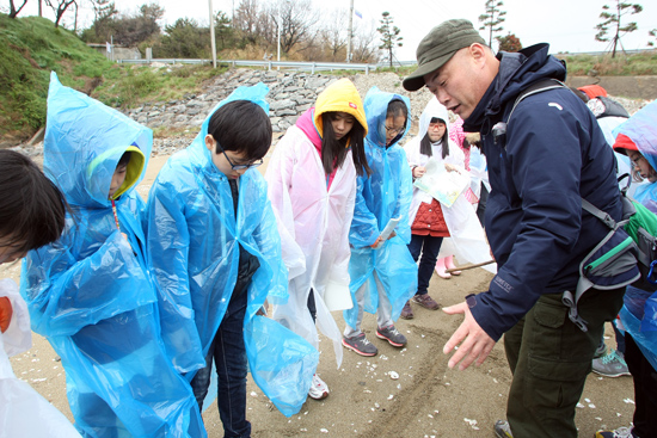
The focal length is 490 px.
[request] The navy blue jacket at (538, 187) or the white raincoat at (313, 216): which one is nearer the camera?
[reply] the navy blue jacket
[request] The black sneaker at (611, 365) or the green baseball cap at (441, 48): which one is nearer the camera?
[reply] the green baseball cap
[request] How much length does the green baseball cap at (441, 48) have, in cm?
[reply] 27 cm
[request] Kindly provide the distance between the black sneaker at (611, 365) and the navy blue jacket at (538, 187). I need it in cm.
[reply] 155 cm
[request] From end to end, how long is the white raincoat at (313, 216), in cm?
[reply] 104 cm
